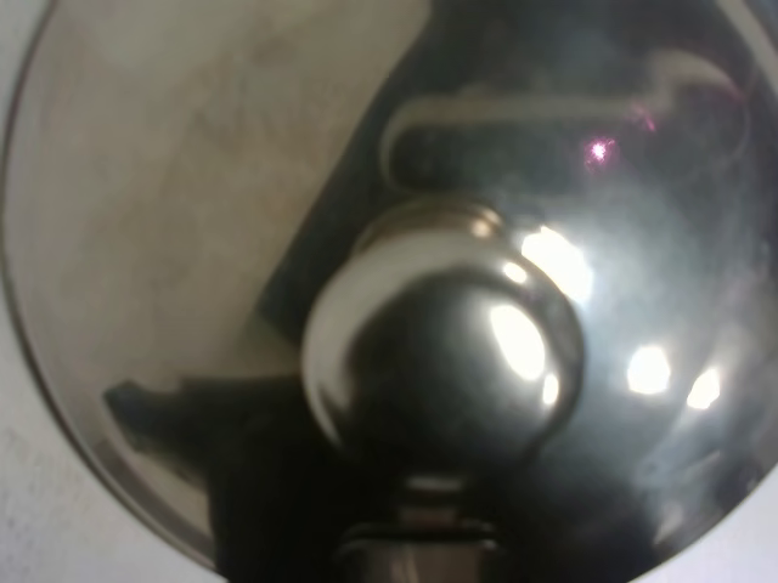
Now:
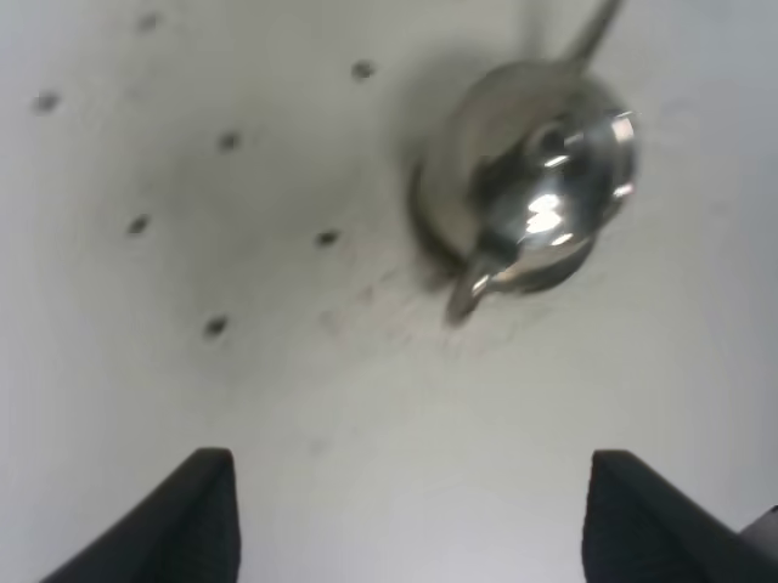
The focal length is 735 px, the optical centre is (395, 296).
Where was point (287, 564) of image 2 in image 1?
out of view
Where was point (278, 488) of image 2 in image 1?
out of view
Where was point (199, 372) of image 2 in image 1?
out of view
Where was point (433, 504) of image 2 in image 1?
out of view
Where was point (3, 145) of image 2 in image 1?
out of view
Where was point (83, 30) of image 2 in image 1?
out of view
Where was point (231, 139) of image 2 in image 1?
out of view
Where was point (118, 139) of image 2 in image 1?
out of view
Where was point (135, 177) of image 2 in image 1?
out of view
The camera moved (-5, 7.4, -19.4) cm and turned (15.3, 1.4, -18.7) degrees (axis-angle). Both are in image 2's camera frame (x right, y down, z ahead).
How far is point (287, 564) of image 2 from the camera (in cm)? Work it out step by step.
In image 1: out of view, so can't triangulate
Depth by eye: about 35.2 cm
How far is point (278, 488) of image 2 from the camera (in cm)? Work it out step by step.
In image 1: out of view, so can't triangulate
Depth by eye: about 35.5 cm
